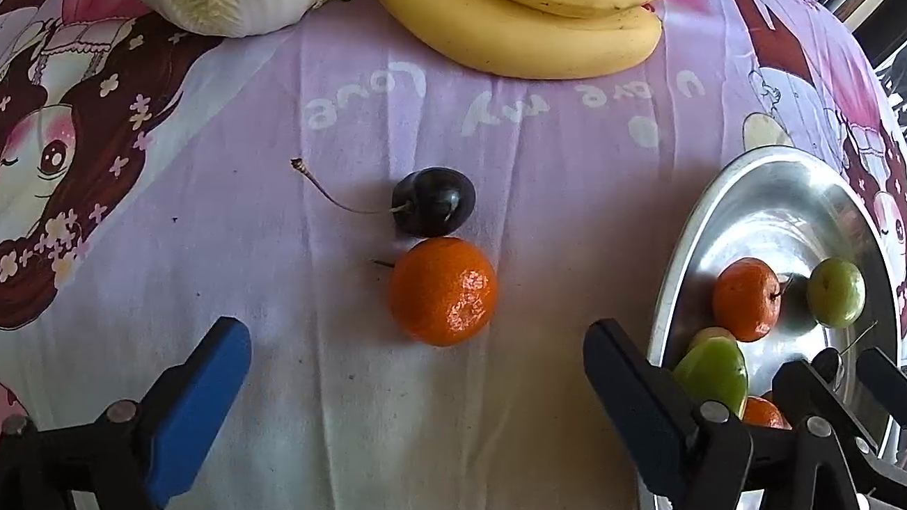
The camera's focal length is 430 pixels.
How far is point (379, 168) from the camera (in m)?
0.172
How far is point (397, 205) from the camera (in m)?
0.158
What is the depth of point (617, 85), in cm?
19.9
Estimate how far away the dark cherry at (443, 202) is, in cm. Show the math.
Physical size ≈ 3.0 cm
Endpoints: (392, 202), (475, 202)
Size in pixels = 475 − 392 = 83 px
Distance from the camera = focal length × physical size ÷ size in pixels = 430 × 3.0 ÷ 83 = 15.5 cm
